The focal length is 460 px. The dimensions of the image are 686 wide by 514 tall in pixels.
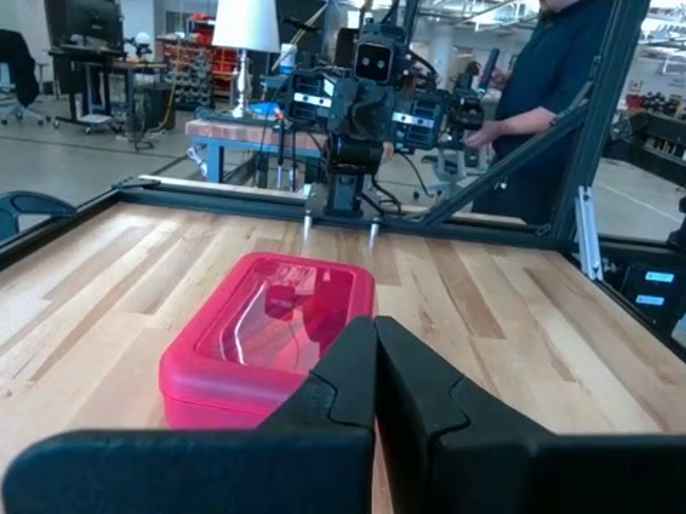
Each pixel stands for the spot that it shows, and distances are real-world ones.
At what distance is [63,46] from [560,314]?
5151 mm

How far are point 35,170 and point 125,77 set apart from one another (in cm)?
157.5

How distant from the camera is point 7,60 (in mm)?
4259

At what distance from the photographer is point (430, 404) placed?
0.066 meters

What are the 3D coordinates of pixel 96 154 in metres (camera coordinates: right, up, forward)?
(-2.222, 0.921, 4.119)

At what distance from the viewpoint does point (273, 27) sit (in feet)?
6.083

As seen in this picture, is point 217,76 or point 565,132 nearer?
point 565,132

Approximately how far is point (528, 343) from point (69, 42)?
17.157 ft

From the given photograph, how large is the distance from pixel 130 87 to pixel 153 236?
14.626 ft

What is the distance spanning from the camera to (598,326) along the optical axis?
54.4 centimetres

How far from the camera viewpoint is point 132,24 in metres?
4.402

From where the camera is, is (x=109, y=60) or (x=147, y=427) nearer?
(x=147, y=427)

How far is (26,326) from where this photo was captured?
0.412 meters

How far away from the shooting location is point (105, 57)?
440.0cm

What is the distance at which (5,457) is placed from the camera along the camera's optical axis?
28.2 centimetres

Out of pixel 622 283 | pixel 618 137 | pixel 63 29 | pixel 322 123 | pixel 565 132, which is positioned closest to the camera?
pixel 322 123

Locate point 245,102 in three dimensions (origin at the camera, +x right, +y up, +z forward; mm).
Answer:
(-443, 700, 2085)
